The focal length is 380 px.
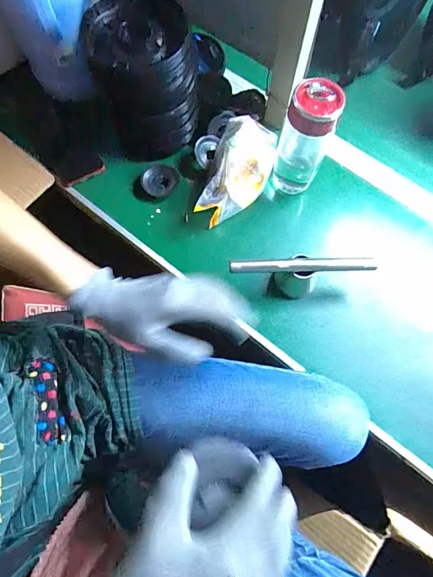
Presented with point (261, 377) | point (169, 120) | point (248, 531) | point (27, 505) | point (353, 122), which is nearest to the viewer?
point (248, 531)

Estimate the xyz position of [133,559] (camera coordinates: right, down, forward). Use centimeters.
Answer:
(-5.7, 18.6, 26.0)

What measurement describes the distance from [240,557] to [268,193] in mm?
520

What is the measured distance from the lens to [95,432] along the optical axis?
428mm

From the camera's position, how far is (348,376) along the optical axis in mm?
535

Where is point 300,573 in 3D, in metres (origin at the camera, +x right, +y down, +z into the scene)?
(0.085, 0.287, 0.383)

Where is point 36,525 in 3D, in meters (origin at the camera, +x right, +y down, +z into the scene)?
(-0.172, 0.227, 0.362)

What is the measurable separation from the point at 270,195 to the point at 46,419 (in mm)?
472

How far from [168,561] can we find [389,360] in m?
0.41

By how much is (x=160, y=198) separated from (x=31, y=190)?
0.705 ft

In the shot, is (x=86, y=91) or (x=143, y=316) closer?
(x=143, y=316)

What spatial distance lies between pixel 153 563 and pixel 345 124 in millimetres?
857

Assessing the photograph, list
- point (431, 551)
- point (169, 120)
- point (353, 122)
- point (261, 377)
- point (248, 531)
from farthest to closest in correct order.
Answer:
point (353, 122) → point (169, 120) → point (431, 551) → point (261, 377) → point (248, 531)

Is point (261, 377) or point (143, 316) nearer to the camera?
point (143, 316)

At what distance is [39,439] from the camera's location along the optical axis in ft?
1.22

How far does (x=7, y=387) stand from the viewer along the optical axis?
0.38 m

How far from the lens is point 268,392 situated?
0.42 meters

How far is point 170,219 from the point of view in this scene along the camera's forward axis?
1.977ft

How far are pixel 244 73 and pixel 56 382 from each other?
672mm

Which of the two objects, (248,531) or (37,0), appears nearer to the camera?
(248,531)

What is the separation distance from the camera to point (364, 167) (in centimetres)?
69.7

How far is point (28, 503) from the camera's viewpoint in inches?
14.11

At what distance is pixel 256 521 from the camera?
28.7 cm
